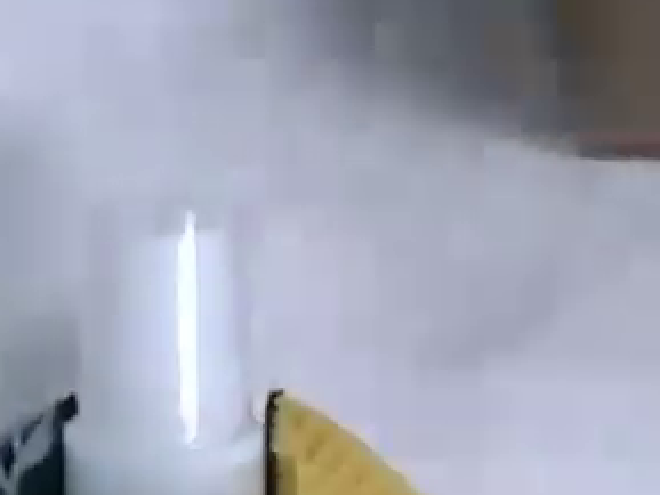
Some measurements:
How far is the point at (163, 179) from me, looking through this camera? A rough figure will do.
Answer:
Its depth is about 15 centimetres.
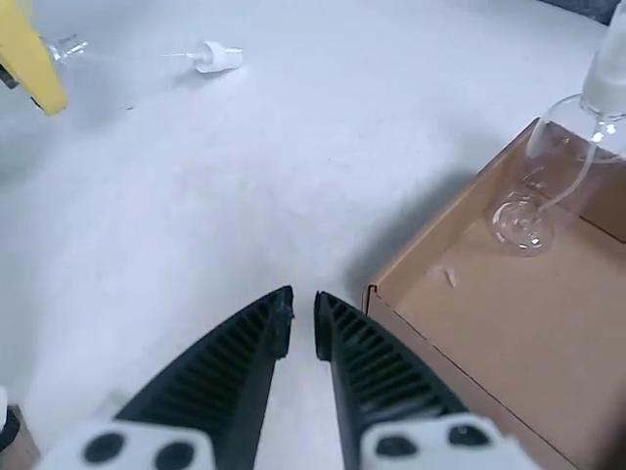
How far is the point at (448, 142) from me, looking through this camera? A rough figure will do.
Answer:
Its depth is about 33 centimetres.
